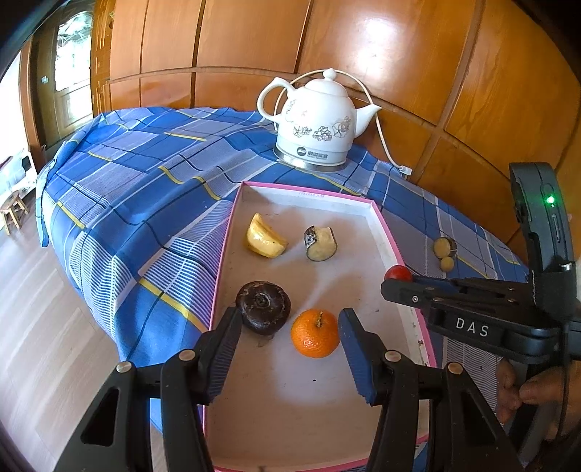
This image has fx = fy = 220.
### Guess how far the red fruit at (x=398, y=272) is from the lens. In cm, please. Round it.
I'd say 18 cm.

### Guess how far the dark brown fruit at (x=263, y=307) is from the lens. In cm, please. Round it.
I'd say 17 cm.

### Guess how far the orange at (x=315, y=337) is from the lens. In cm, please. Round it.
I'd say 15 cm.

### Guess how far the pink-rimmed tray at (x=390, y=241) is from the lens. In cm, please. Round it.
I'd say 25 cm.

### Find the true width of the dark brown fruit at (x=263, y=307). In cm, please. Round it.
About 4 cm.

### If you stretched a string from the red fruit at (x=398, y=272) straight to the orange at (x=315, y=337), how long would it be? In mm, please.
Just about 91 mm.

